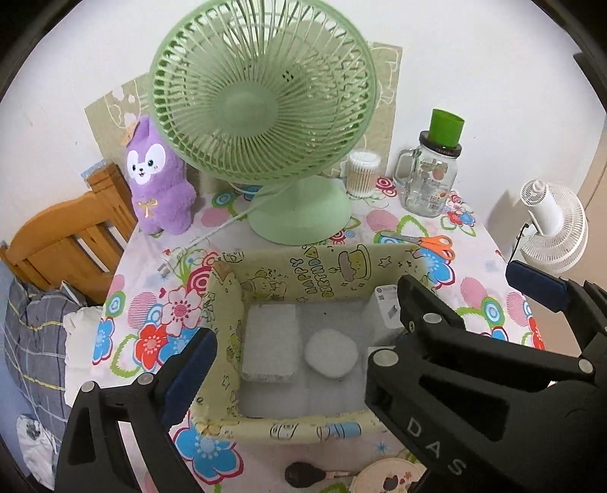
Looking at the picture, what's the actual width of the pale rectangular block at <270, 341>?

5.7 cm

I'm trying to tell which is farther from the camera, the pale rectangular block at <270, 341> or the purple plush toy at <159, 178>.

The purple plush toy

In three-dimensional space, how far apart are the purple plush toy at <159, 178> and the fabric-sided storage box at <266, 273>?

25.5 cm

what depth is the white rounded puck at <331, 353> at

22.7 cm

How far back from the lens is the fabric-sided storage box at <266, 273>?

22.5 cm

